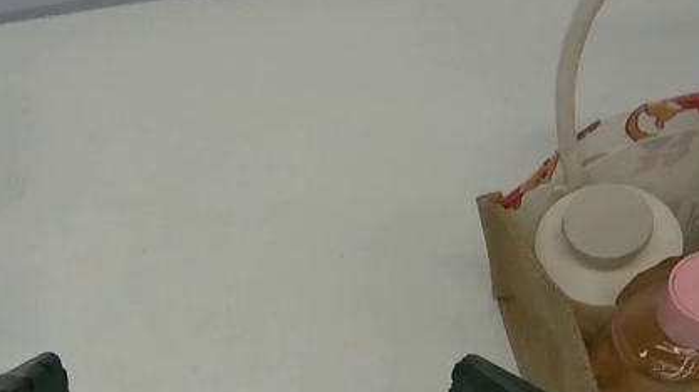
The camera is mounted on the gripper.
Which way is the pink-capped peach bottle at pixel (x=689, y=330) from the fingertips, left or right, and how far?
right 16.8 cm

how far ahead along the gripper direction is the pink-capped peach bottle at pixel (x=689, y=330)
6.9 cm

